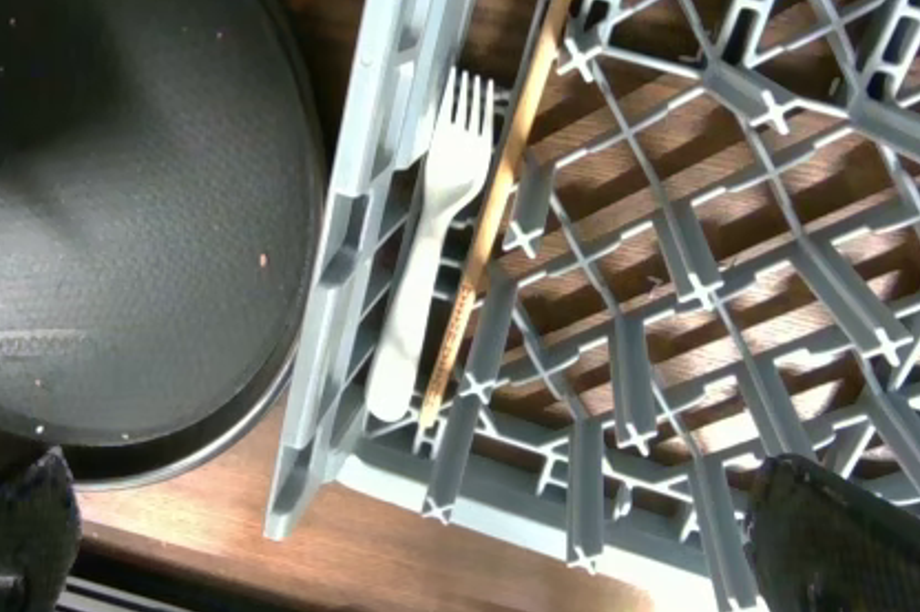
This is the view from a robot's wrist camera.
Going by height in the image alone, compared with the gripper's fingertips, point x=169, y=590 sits lower.
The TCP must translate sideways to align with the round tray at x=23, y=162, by 194mm left.
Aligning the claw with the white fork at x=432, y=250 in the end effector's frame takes 6mm right and 58mm down.
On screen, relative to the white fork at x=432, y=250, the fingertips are lower.
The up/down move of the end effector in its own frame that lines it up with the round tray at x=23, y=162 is 46mm down.
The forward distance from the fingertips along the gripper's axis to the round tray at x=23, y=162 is 260mm.
